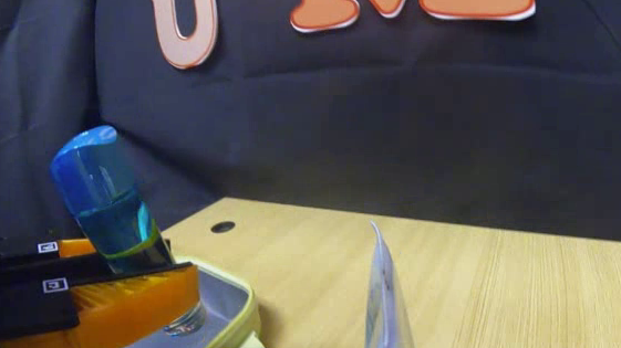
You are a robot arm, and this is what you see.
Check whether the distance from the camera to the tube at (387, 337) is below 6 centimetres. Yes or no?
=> No.
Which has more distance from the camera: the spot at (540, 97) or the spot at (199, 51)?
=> The spot at (199, 51).
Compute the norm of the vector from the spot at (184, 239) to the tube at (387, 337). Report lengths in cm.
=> Approximately 67.8 centimetres.
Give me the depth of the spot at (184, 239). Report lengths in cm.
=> Approximately 71.4 centimetres.
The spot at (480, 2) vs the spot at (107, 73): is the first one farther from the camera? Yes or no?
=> No.
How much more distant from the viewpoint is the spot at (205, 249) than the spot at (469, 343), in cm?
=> Approximately 33.8 centimetres.
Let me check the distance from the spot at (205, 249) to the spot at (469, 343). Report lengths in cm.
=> Approximately 50.6 centimetres.
